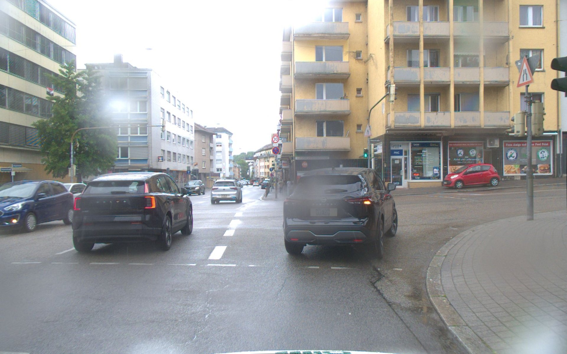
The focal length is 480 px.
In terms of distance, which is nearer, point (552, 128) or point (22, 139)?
point (552, 128)

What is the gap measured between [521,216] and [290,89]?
32.8 m

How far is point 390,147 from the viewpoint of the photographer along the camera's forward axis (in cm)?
3383

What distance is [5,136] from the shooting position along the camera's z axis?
132ft

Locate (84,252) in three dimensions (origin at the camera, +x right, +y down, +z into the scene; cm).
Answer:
(-359, 131, 840)

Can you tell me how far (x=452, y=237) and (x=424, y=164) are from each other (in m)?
24.1

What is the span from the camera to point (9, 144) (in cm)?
4106

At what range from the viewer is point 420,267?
25.7ft

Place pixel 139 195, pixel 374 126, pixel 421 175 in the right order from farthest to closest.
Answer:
pixel 374 126, pixel 421 175, pixel 139 195

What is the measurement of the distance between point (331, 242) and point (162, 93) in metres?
64.0

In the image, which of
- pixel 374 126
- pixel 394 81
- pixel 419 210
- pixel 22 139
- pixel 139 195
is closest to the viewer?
pixel 139 195

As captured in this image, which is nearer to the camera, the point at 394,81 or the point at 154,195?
the point at 154,195

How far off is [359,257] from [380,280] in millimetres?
483

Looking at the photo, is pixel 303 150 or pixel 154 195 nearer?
pixel 154 195

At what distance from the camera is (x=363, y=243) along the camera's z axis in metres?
7.94

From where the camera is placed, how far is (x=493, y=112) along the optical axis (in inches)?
1284

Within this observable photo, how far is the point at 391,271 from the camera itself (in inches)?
302

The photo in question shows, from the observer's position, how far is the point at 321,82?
130 ft

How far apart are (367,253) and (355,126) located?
3209cm

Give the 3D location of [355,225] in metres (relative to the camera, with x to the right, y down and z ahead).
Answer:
(1.12, 0.81, 7.94)

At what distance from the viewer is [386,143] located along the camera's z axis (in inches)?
1329

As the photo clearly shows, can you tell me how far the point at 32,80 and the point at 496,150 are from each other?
136 ft

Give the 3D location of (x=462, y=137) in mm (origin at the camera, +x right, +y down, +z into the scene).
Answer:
(12350, -2454, 33756)
